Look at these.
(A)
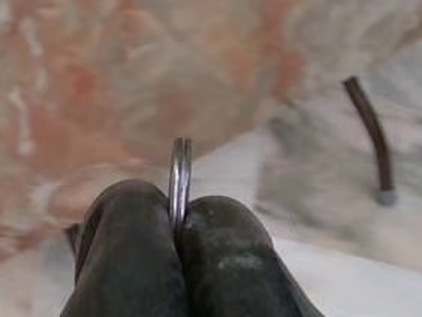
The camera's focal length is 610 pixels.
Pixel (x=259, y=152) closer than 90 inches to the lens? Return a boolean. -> true
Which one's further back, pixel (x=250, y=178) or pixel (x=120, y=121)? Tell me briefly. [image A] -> Looks like pixel (x=250, y=178).
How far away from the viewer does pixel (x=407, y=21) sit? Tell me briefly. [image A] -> Depth: 32.1 inches.
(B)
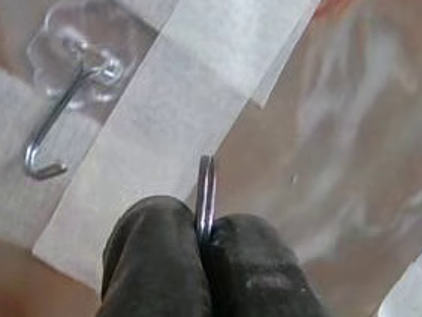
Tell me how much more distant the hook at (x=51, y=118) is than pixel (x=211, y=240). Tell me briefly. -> About 1.3 inches.
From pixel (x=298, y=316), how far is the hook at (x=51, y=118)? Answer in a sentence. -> They're about 3.0 inches apart.
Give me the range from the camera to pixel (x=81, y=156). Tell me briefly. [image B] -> About 5.2 inches.
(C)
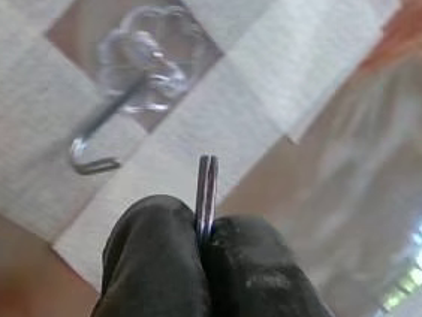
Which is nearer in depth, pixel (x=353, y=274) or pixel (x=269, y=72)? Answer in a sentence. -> Pixel (x=269, y=72) is nearer the lens.
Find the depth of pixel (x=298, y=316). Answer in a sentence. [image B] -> The depth is 2.6 inches.
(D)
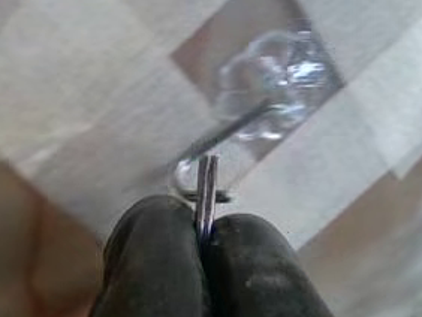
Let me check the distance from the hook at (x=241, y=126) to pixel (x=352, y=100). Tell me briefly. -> Just about 1.0 inches.
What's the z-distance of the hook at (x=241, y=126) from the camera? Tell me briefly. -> 4.8 inches.
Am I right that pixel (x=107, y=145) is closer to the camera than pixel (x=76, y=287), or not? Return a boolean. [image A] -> false
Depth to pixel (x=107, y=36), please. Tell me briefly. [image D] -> Maybe 4.0 inches.
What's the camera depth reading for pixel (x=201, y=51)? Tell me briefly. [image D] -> Approximately 4.3 inches.
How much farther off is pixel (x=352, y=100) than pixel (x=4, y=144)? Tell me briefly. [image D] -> Close to 1.2 inches.
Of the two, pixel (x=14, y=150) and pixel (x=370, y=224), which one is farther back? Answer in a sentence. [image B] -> Pixel (x=370, y=224) is further.
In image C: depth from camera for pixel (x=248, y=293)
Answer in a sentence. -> It's about 2.7 inches away.
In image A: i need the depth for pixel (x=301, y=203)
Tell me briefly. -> Close to 38.1 inches.
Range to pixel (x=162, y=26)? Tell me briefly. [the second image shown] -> About 5.1 inches from the camera.
